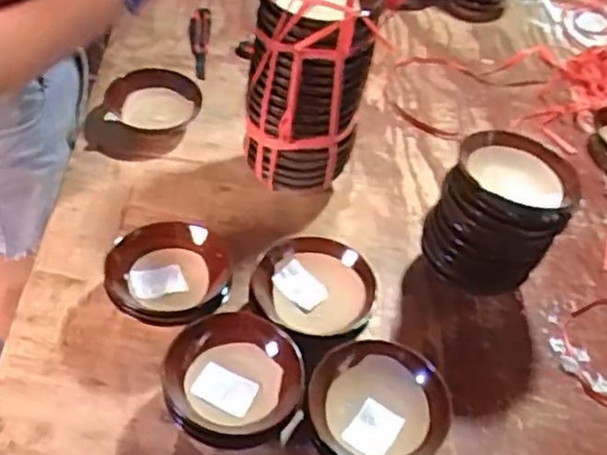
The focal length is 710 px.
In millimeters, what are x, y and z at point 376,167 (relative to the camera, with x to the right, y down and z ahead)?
(122, -101, 1208)

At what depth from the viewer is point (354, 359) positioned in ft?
2.78

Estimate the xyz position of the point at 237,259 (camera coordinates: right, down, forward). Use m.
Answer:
(-0.100, 0.048, 1.063)

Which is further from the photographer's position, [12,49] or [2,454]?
[2,454]

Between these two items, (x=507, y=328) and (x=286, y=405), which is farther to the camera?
(x=507, y=328)

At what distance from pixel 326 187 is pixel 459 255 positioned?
243 millimetres

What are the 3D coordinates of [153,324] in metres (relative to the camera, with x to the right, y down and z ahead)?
(-0.189, 0.123, 0.883)

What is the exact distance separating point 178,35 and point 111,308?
0.65 m

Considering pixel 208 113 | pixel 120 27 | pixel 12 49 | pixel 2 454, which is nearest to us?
pixel 12 49

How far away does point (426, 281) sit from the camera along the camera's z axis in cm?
102.4

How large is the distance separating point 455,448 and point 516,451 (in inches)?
3.15

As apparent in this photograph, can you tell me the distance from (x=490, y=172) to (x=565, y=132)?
51.8cm

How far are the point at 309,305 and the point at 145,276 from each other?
0.730 ft

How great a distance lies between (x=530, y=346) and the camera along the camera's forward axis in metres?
0.99

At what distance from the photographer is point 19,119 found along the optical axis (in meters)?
0.94

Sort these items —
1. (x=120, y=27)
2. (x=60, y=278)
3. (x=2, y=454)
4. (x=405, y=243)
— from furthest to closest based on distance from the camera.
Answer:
(x=120, y=27) > (x=405, y=243) > (x=60, y=278) > (x=2, y=454)

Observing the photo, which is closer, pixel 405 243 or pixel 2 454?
pixel 2 454

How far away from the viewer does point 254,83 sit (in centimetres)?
101.3

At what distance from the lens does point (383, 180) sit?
119.9 centimetres

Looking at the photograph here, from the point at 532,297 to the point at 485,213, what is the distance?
0.702 ft

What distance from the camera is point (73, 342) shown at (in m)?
0.90

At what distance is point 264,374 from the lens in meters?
0.84

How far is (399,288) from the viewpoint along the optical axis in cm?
103.9
